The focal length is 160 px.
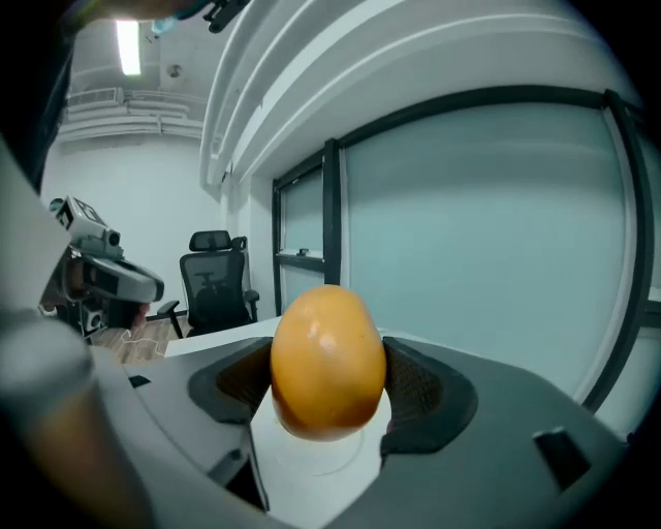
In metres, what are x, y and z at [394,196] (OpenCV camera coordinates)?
(0.370, -0.360, 0.796)

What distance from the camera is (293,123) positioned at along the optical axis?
843 mm

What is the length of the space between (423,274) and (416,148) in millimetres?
668

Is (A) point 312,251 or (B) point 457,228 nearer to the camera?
(B) point 457,228

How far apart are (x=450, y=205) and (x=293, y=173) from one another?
132.8 centimetres

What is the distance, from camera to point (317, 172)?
121.4cm

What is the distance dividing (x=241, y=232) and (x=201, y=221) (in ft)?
2.79

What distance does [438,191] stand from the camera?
2.037ft

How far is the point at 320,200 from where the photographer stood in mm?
1228

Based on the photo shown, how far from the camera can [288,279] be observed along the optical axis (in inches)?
68.82

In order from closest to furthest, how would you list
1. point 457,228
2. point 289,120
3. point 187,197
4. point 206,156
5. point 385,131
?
point 457,228, point 385,131, point 289,120, point 206,156, point 187,197

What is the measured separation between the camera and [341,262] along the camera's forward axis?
111.1cm

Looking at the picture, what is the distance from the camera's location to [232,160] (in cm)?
172.2

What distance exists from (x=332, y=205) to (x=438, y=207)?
637 millimetres

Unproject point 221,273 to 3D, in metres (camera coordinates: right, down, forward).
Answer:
(-0.860, 0.097, 1.125)

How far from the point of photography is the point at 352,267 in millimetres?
1072

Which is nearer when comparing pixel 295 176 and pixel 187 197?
pixel 295 176

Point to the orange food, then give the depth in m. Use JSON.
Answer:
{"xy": [326, 360], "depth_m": 0.065}
